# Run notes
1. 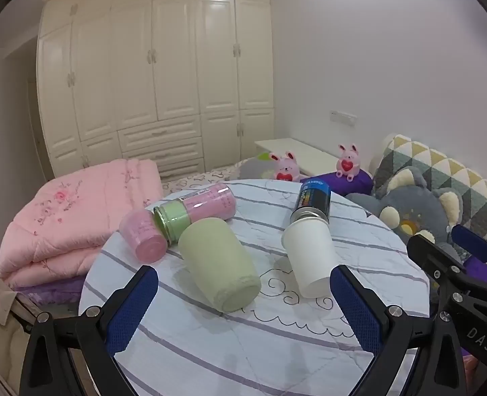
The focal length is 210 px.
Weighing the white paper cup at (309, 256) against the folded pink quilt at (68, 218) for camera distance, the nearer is the white paper cup.
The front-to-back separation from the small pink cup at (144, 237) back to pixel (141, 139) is 1.425 m.
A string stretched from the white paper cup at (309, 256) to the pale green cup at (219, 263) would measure 0.106 m.
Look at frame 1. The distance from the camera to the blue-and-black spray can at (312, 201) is 0.322 m.
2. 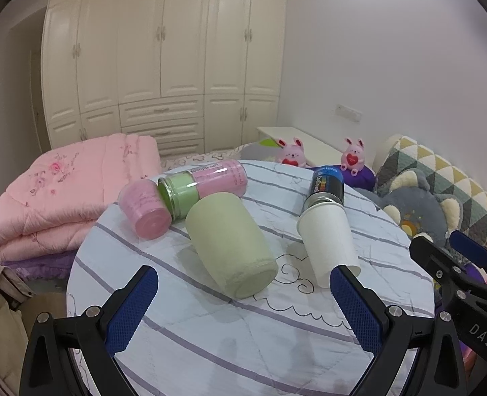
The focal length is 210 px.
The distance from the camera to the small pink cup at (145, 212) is 0.244 m.
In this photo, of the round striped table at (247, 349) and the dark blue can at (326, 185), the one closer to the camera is the round striped table.
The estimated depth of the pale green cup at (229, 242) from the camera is 0.196 m.
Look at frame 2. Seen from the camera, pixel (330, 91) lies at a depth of 1.342 m.
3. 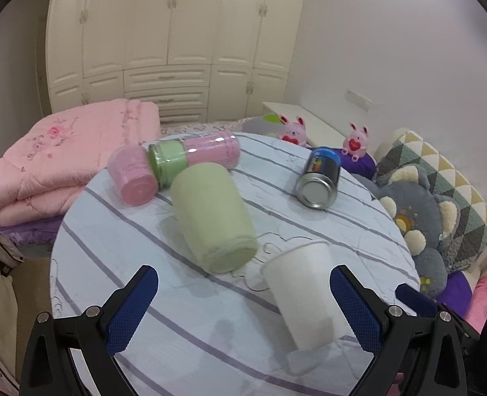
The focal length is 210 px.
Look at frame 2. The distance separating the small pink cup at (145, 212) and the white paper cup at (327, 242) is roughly 0.223 m.
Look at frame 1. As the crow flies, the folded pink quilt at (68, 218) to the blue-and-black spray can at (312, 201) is 0.929 m.
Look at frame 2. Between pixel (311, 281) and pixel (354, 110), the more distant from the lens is pixel (354, 110).
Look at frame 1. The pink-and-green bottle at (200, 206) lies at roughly 0.329 m from the camera.
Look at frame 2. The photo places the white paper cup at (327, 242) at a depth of 0.216 m.
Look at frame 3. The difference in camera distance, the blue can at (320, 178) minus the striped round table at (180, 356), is 0.148 m.
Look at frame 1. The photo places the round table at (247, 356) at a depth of 0.168 m.
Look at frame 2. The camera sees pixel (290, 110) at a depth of 1.881 m.
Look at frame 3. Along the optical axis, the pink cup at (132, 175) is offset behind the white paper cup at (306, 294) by 0.087 m.
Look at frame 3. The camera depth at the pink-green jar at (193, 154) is 0.282 m.
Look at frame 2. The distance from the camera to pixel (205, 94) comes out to 1.727 m.
